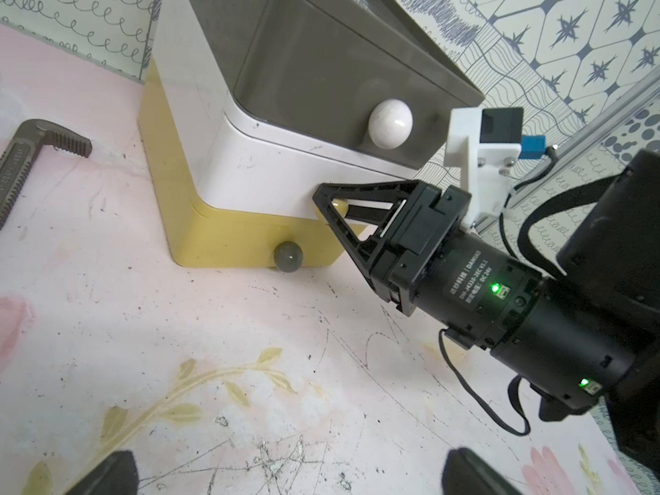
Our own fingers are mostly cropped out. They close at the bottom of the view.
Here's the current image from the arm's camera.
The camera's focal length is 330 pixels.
[request] vertical distance from gripper axis to the grey wrench located at column 39, row 132 (end-effector frame)?
[reply] Offset is 0.070 m up.
[request] vertical distance from gripper axis to the white knob located at column 391, row 116 (end-effector frame)?
[reply] Offset is 0.083 m up.
[request] Give the along-axis distance from the fingertip plane to the grey wrench located at column 39, row 132.
[reply] 0.240 m forward.
[request] For the white knob located at column 391, row 116, what's the left/right correction for the gripper?
[reply] Just about 0.066 m right.
[request] In the direction the gripper is pointing, how far off is the white knob located at column 391, row 116?
[reply] About 0.173 m.
[request] do i go right to grab the grey wrench located at column 39, row 132?
[reply] no
